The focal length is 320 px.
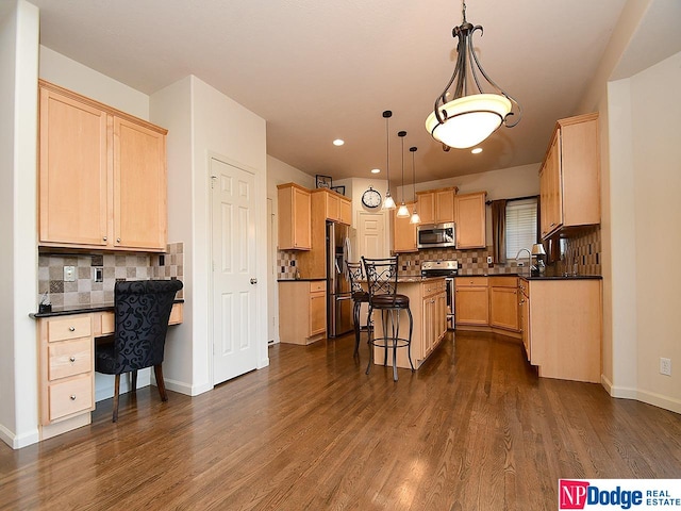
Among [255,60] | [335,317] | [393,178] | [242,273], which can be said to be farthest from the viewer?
[393,178]

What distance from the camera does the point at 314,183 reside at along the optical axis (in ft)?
19.5

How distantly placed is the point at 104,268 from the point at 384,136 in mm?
3453

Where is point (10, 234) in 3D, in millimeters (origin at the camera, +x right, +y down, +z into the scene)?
(-2091, -131, 2018)

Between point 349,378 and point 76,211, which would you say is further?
point 349,378

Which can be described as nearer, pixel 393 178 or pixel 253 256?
pixel 253 256

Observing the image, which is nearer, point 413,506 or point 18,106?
point 413,506

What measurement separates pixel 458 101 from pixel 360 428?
2.04 m

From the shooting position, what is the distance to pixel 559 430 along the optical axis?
6.66 feet

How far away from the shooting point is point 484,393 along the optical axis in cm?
267

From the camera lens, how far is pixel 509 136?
430 centimetres

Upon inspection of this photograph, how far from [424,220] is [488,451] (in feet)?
15.0

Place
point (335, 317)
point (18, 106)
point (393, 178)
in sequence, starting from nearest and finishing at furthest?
1. point (18, 106)
2. point (335, 317)
3. point (393, 178)

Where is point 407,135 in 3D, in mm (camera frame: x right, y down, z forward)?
(877, -1579, 4207)

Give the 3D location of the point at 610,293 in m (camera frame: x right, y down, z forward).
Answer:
(2.22, 0.31, 2.62)

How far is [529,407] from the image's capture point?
238 cm

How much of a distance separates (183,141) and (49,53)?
43.0 inches

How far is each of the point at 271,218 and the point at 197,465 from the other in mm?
3515

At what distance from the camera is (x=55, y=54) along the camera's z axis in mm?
2533

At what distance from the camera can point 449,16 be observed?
86.4 inches

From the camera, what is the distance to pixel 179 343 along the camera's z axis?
2.88 m

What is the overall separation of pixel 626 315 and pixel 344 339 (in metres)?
3.40

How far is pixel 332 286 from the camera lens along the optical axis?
5094 millimetres
